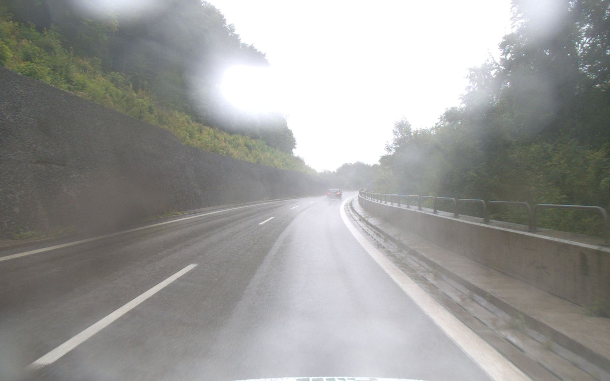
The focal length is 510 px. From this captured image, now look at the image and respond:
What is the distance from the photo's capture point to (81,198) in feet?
59.9

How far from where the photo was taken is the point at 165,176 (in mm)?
29261

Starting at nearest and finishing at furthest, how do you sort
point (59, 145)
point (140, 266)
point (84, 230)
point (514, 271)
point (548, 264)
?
point (548, 264) < point (514, 271) < point (140, 266) < point (84, 230) < point (59, 145)

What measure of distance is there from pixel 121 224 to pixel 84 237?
146 inches

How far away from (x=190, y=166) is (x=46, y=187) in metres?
19.2

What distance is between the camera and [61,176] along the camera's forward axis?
56.7 ft

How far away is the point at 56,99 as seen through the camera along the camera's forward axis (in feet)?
62.4

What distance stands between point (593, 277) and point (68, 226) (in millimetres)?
15447

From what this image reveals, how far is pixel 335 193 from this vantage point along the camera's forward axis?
65.4 metres

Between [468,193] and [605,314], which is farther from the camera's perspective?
[468,193]

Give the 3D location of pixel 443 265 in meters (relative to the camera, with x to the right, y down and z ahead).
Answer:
(2.50, 1.40, 9.58)

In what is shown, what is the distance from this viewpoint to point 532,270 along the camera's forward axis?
7505mm

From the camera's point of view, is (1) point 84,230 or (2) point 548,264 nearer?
(2) point 548,264

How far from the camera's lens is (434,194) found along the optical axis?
34.3 m

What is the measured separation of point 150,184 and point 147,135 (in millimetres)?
3821

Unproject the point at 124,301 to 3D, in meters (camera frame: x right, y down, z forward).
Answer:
(-2.51, 1.47, 6.93)

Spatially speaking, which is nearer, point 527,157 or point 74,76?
point 527,157

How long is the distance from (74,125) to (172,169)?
11476mm

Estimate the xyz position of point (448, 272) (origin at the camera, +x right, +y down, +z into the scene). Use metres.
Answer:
(2.46, 1.44, 9.12)

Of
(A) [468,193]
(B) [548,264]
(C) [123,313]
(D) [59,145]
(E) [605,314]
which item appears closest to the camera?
(E) [605,314]

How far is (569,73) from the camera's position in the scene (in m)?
34.5

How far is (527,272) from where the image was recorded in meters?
7.59

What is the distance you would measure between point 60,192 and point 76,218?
1.01 m
